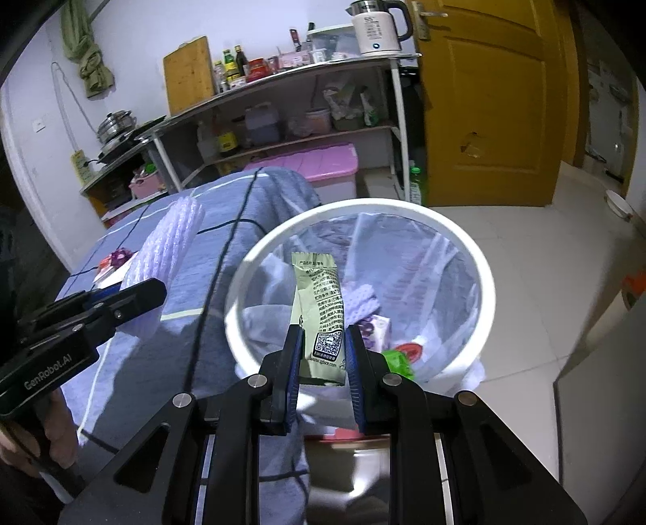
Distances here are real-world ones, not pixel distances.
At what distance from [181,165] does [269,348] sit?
116.6 cm

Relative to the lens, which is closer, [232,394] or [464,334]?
[232,394]

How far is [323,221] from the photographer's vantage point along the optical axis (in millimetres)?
303

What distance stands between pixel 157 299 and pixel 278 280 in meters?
0.158

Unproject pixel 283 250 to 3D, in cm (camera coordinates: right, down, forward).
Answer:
(-4.5, -2.4, 29.0)

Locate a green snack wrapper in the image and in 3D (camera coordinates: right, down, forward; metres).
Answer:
(321,303), at (0.000, 0.017, 0.129)

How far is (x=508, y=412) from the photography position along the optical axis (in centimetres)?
44.6

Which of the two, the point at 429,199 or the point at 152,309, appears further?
the point at 429,199

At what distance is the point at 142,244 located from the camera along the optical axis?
0.376 meters

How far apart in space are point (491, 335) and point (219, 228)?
2.545ft

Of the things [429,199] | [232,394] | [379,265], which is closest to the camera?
[232,394]

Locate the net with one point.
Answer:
[170,238]

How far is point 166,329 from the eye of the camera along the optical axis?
213 mm

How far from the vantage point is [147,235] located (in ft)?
1.301

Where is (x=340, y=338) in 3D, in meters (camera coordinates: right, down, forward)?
(0.010, 0.033, 0.118)

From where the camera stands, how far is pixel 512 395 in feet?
1.552

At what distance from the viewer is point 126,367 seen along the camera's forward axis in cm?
18.7

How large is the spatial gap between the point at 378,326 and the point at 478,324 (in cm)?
17.3

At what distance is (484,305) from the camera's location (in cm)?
16.1
